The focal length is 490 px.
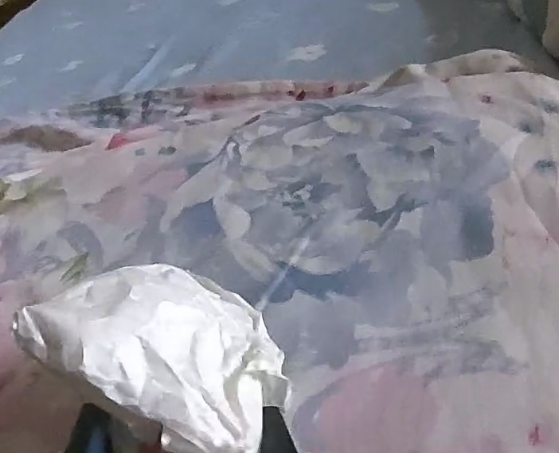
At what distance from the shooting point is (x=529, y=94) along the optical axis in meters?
0.226

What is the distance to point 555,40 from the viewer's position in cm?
37.0

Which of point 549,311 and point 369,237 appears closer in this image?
point 549,311

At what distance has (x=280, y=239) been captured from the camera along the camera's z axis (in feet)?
0.608

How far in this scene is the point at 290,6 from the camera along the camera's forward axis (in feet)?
2.092

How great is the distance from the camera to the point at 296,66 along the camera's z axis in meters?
0.486

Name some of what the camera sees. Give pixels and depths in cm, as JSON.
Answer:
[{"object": "crumpled white tissue", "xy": [158, 360], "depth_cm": 9.4}]

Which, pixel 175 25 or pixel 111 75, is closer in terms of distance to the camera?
pixel 111 75

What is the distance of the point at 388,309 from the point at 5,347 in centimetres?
14.9

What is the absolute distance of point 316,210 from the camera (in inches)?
7.59

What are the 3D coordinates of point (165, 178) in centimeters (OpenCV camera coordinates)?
(-5.5, -2.4, 23.3)

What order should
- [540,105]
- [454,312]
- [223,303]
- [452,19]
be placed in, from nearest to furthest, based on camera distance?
[223,303] → [454,312] → [540,105] → [452,19]

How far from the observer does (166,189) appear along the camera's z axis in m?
0.226

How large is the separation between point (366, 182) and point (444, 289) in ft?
0.203

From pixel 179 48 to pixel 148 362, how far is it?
22.91 inches

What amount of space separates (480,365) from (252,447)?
0.245 ft

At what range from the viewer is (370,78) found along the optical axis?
0.441 m

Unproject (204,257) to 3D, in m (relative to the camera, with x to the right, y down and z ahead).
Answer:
(-0.029, 0.012, 0.187)
